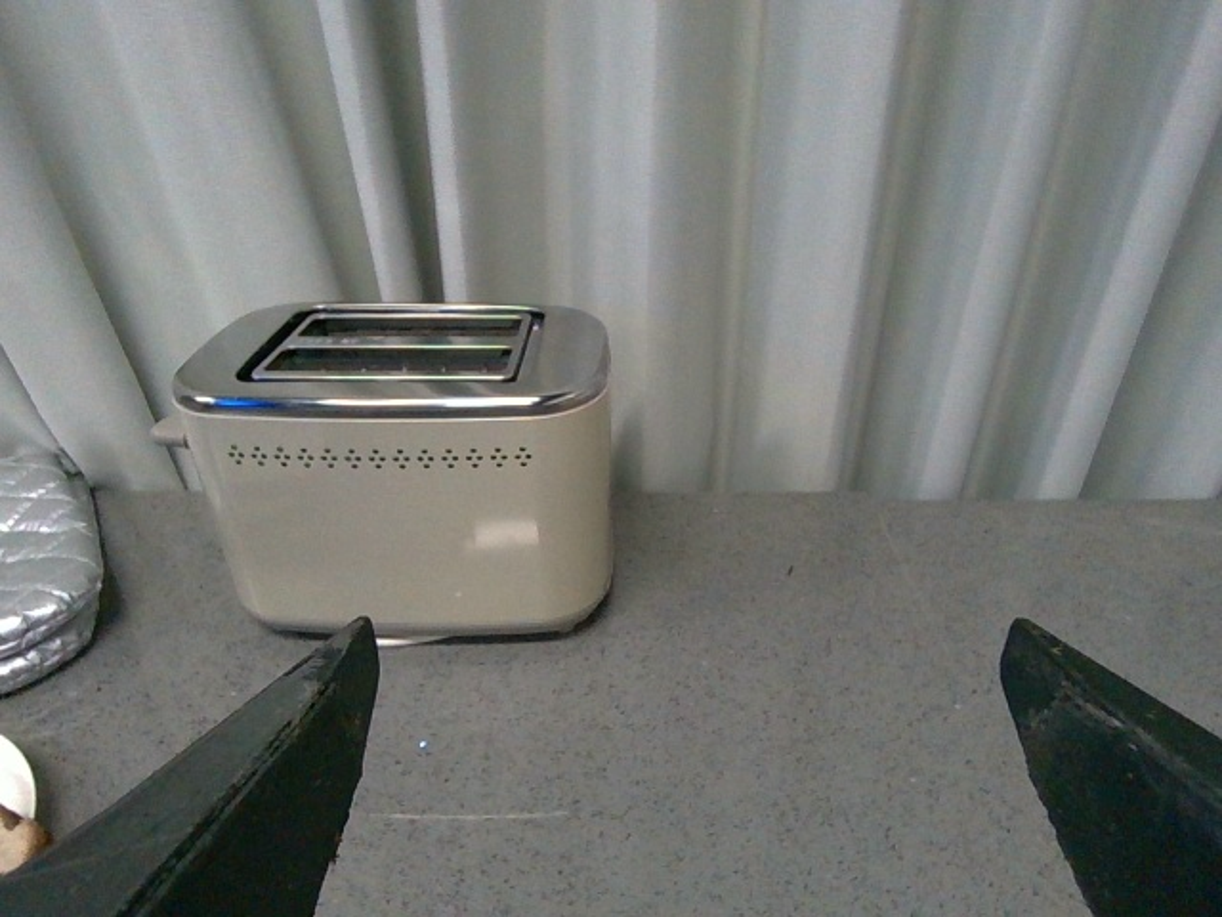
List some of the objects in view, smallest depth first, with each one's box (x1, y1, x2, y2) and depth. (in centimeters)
white plate: [0, 736, 36, 818], 39.8 cm
beige toaster: [155, 304, 613, 638], 41.9 cm
silver quilted oven mitt: [0, 455, 103, 695], 52.5 cm
grey curtain: [0, 0, 1222, 499], 59.4 cm

